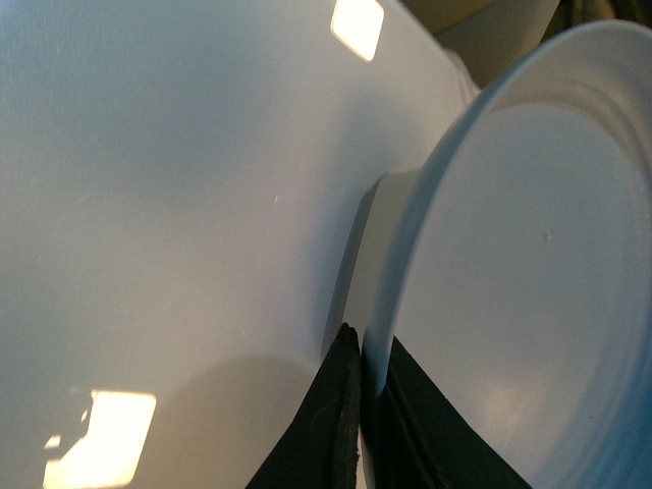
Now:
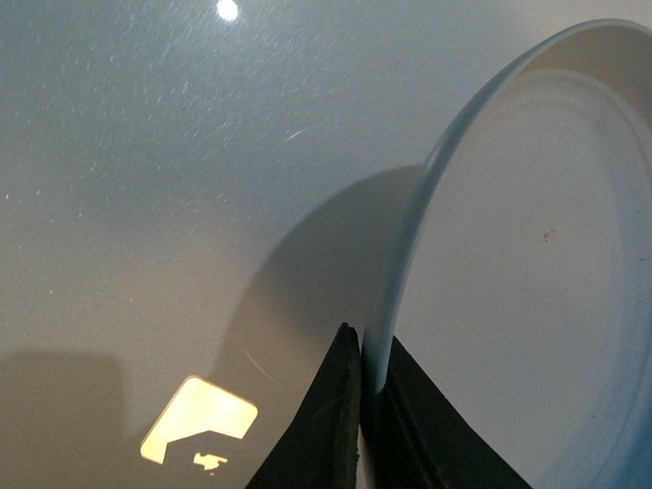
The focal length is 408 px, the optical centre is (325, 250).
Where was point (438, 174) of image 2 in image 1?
moved
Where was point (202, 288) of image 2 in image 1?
out of view
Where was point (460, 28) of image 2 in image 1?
out of view
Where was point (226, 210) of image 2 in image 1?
out of view
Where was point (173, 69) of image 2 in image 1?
out of view
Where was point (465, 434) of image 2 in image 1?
on the gripper
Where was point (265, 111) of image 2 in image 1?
out of view
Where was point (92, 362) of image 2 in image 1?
out of view
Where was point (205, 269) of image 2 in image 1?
out of view
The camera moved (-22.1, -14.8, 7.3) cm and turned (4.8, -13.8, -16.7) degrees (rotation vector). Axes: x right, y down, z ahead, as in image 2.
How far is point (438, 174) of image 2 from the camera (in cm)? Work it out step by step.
Match in image 1: it moved, so can't triangulate
Estimated depth ≈ 8.6 cm
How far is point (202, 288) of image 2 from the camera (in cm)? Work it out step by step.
Match in image 1: out of view, so can't triangulate
Estimated depth ≈ 15.2 cm
